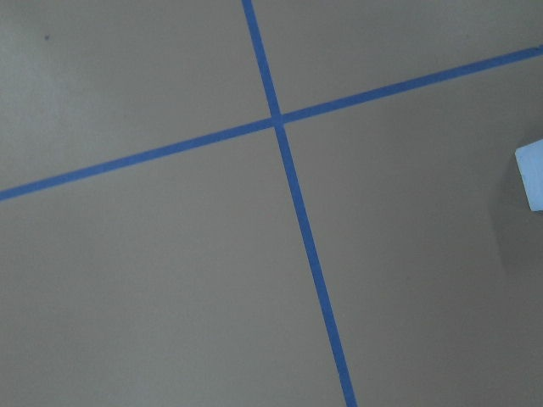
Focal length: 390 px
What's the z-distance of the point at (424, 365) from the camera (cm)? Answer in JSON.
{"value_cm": 37.7}
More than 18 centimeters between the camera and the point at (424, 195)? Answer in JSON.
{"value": true}
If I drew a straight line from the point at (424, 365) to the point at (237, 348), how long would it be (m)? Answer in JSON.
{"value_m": 0.181}
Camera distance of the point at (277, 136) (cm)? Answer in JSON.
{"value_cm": 39.9}
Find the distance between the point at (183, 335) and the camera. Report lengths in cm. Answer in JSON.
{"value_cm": 39.1}
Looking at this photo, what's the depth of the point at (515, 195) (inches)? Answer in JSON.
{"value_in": 15.1}
